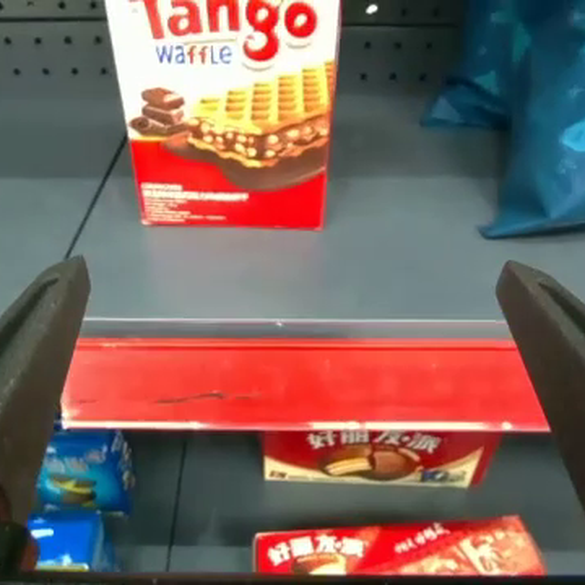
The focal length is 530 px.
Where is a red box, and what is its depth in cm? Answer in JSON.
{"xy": [421, 457], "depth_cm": 60.6}
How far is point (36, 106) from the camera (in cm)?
43.6
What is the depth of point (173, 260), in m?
0.281
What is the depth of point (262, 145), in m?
0.294
